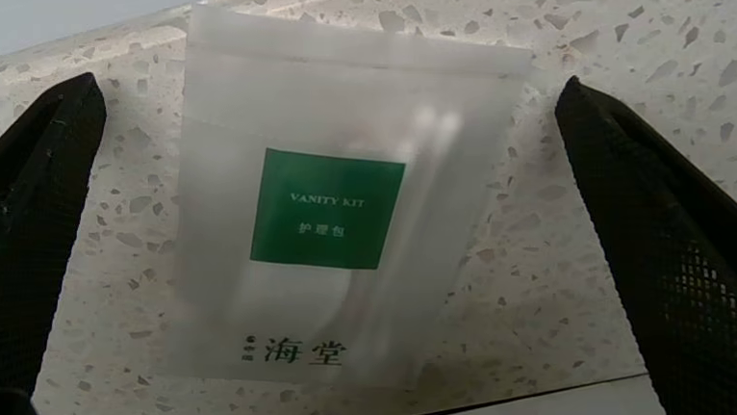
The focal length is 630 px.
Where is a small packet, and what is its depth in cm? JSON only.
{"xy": [346, 120], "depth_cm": 13.0}
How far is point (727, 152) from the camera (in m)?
0.137
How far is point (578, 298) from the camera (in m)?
0.156
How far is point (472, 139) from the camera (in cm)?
13.3
